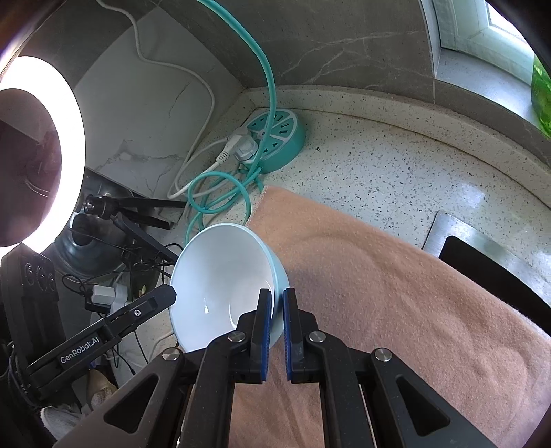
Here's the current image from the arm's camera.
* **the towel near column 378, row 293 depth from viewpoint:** 158 mm
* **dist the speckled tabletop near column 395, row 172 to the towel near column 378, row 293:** 144 mm
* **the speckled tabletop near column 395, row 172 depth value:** 211 mm
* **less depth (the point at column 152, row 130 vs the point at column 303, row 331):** the point at column 303, row 331
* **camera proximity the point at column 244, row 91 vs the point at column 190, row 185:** the point at column 190, row 185
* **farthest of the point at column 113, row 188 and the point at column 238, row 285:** the point at column 113, row 188
